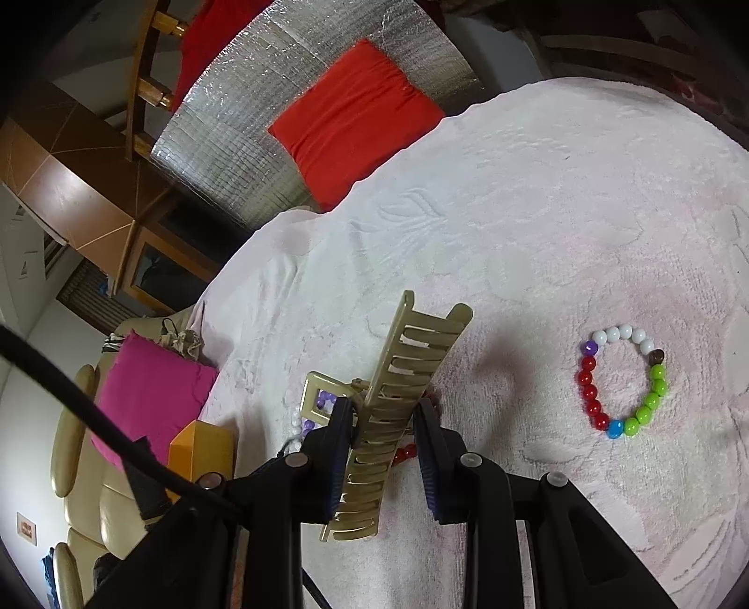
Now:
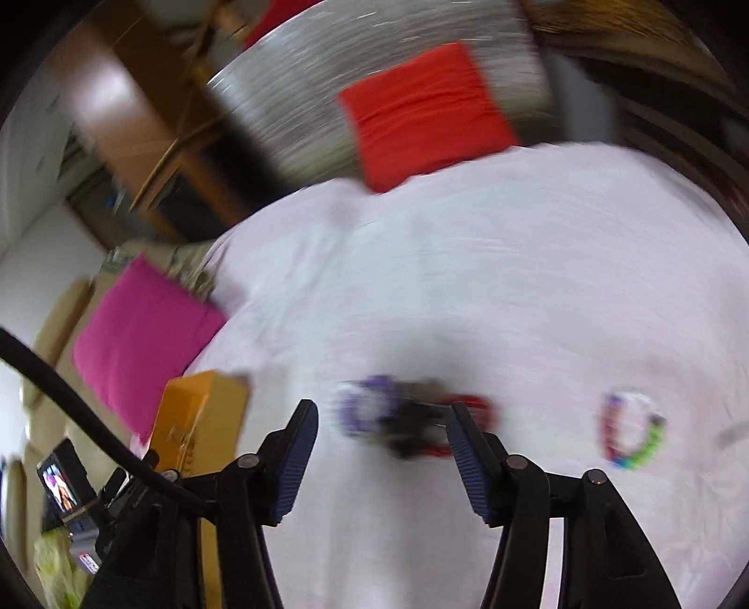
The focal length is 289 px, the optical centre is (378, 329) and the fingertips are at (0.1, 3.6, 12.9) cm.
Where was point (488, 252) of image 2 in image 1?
[418, 230]
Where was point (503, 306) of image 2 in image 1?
[436, 279]
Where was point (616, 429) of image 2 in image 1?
[602, 385]
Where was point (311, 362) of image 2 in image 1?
[276, 393]
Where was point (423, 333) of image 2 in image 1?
[361, 334]
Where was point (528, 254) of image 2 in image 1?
[456, 216]
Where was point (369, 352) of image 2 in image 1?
[315, 370]
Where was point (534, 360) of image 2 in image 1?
[478, 327]
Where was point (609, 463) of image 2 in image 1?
[600, 433]
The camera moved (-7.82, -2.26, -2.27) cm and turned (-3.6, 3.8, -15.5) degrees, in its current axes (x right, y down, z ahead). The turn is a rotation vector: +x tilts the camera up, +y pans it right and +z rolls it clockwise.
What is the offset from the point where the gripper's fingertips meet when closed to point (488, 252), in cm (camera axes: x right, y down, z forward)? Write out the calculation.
In image 1: (418, 230)
Lens distortion: too large to triangulate
Depth ≈ 31.9 cm
Right of the camera ≈ 13.1 cm
Down from the camera ≈ -9.2 cm
Offset = (right, down, depth) - fingertips = (13.1, -9.2, 31.9) - (0.1, 3.6, 12.9) = (13.0, -12.8, 19.0) cm
Between the fingers? no
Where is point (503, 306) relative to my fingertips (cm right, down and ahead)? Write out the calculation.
In image 1: (436, 279)
Lens distortion: too large to triangulate
Depth ≈ 26.6 cm
Right of the camera ≈ 12.3 cm
Down from the camera ≈ -2.3 cm
Offset = (right, down, depth) - fingertips = (12.3, -2.3, 26.6) - (0.1, 3.6, 12.9) = (12.2, -5.9, 13.7) cm
Between the fingers? no
